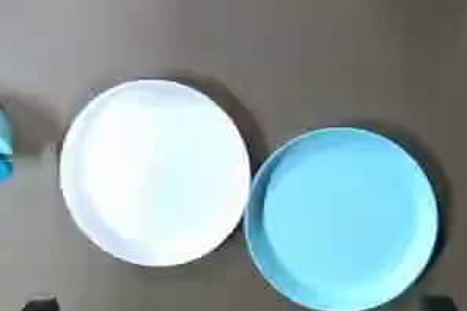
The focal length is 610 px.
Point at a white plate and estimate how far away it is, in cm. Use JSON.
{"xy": [156, 173], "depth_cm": 59.9}
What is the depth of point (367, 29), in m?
0.577
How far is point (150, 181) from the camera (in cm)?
60.1
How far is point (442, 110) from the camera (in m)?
0.582
